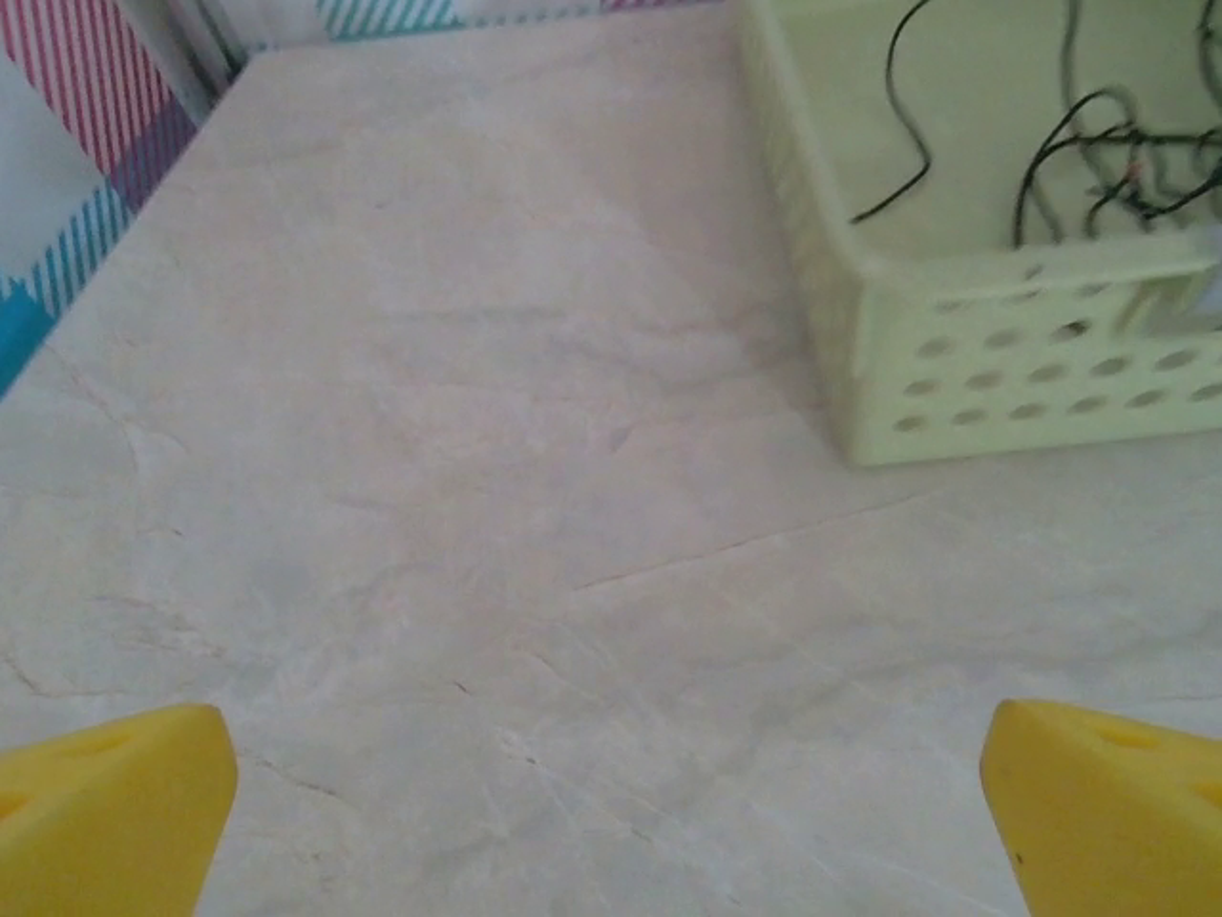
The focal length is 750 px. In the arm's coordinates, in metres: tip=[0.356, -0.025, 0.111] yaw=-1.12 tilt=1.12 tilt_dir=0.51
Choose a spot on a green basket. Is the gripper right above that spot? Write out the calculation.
Green basket: pixel (993, 365)
Where the gripper would land: (660, 873)
Error right in the picture ≈ 0.088 m
Error up in the picture ≈ 0.094 m
Picture right, in the arm's axes = (cos(yaw), sin(yaw)) = (cos(-1.12), sin(-1.12)) = (0.436, -0.900)
Picture up, in the arm's axes = (-sin(yaw), cos(yaw)) = (0.900, 0.436)
Move = error right · picture right + error up · picture up = 0.088 · (0.436, -0.900) + 0.094 · (0.900, 0.436) = (0.123, -0.038) m
New position = tip + move = (0.356, -0.025) + (0.123, -0.038) = (0.479, -0.063) m
Distance to move = √(0.123² + (-0.038)²) = 0.129 m
Lined up (within 0.02 m)? 0.129 ≥ 0.02, so no
